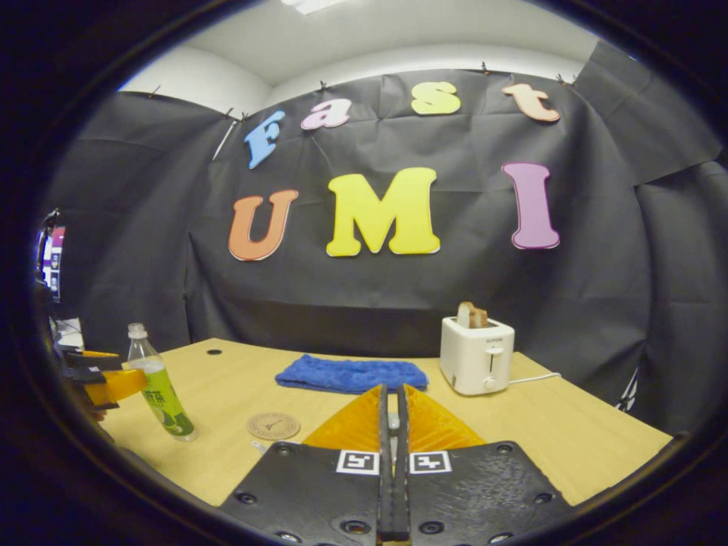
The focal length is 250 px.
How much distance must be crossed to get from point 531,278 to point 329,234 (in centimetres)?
69.9

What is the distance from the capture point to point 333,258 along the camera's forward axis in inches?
34.00

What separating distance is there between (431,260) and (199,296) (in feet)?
3.747

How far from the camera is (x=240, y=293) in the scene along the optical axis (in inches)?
38.62

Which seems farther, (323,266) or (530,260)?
(323,266)

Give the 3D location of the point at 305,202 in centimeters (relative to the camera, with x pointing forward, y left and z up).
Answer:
(93.9, 23.4, 31.8)

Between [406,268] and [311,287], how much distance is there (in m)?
0.344

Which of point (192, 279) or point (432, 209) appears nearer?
point (432, 209)

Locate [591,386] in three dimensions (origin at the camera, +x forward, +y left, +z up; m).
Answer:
(0.517, -0.811, -0.442)

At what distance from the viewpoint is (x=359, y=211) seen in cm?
84.3

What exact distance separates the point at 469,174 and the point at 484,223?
20.7cm

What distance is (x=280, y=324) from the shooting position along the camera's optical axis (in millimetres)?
923

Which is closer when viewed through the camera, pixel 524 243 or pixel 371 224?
pixel 524 243

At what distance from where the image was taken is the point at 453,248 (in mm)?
728

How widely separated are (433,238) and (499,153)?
0.448 meters

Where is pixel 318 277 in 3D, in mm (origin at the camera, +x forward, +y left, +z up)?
(870, 158, -14)

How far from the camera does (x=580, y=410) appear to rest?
0.261m

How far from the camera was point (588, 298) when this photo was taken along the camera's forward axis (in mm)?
566

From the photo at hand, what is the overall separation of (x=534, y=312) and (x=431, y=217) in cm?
48.1

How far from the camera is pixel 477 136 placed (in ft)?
2.405

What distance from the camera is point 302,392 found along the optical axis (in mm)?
506
